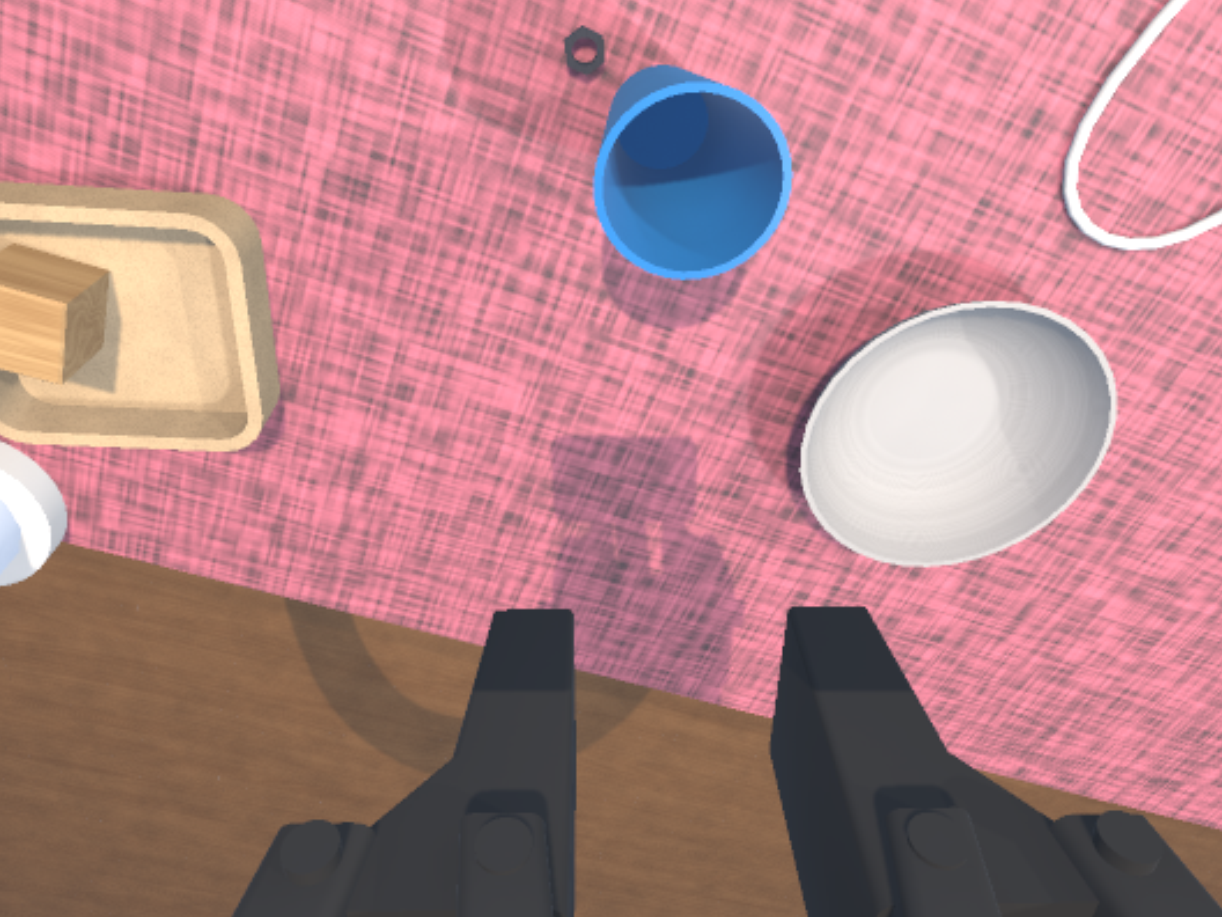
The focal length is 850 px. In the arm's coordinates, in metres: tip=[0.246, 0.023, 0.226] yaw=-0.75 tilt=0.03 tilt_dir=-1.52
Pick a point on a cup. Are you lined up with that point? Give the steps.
Cup: pixel (688, 174)
Where the gripper would land: (602, 190)
Gap right in the picture ≈ 0.040 m
Gap up in the picture ≈ -0.018 m
Picture right, in the arm's axes = (cos(yaw), sin(yaw)) = (cos(-0.75), sin(-0.75)) = (0.732, -0.682)
Picture up, in the arm's axes = (-sin(yaw), cos(yaw)) = (0.682, 0.732)
Move = gap right · picture right + gap up · picture up = 0.040 · (0.732, -0.682) + (-0.018) · (0.682, 0.732) = (0.017, -0.040) m
Target = tip + move = (0.246, 0.023) + (0.017, -0.040) = (0.263, -0.017) m
Length of the move = √(0.017² + (-0.040)²) = 0.043 m
Lined up (within 0.02 m)? 0.043 ≥ 0.02, so no
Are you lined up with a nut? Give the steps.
Nut: pixel (584, 65)
Where the gripper would land: (602, 190)
Gap right in the picture ≈ -0.004 m
Gap up in the picture ≈ 0.025 m
Picture right, in the arm's axes = (cos(yaw), sin(yaw)) = (cos(-0.75), sin(-0.75)) = (0.732, -0.682)
Picture up, in the arm's axes = (-sin(yaw), cos(yaw)) = (0.682, 0.732)
Move = gap right · picture right + gap up · picture up = -0.004 · (0.732, -0.682) + 0.025 · (0.682, 0.732) = (0.014, 0.021) m
Target = tip + move = (0.246, 0.023) + (0.014, 0.021) = (0.260, 0.044) m
Length of the move = √(0.014² + 0.021²) = 0.025 m
Lined up (within 0.02 m)? 0.025 ≥ 0.02, so no
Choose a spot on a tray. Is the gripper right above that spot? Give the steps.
Tray: pixel (149, 323)
Where the gripper would land: (602, 190)
Gap right in the picture ≈ -0.212 m
Gap up in the picture ≈ -0.089 m
Picture right, in the arm's axes = (cos(yaw), sin(yaw)) = (cos(-0.75), sin(-0.75)) = (0.732, -0.682)
Picture up, in the arm's axes = (-sin(yaw), cos(yaw)) = (0.682, 0.732)
Move = gap right · picture right + gap up · picture up = -0.212 · (0.732, -0.682) + (-0.089) · (0.682, 0.732) = (-0.216, 0.079) m
Target = tip + move = (0.246, 0.023) + (-0.216, 0.079) = (0.030, 0.102) m
Length of the move = √((-0.216)² + 0.079²) = 0.230 m
Lined up (within 0.02 m)? 0.230 ≥ 0.02, so no
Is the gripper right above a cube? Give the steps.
Cube: pixel (33, 313)
Where the gripper would land: (602, 190)
Gap right in the picture ≈ -0.237 m
Gap up in the picture ≈ -0.066 m
Picture right, in the arm's axes = (cos(yaw), sin(yaw)) = (cos(-0.75), sin(-0.75)) = (0.732, -0.682)
Picture up, in the arm's axes = (-sin(yaw), cos(yaw)) = (0.682, 0.732)
Move = gap right · picture right + gap up · picture up = -0.237 · (0.732, -0.682) + (-0.066) · (0.682, 0.732) = (-0.218, 0.113) m
Target = tip + move = (0.246, 0.023) + (-0.218, 0.113) = (0.028, 0.136) m
Length of the move = √((-0.218)² + 0.113²) = 0.246 m
Lined up (within 0.02 m)? 0.246 ≥ 0.02, so no
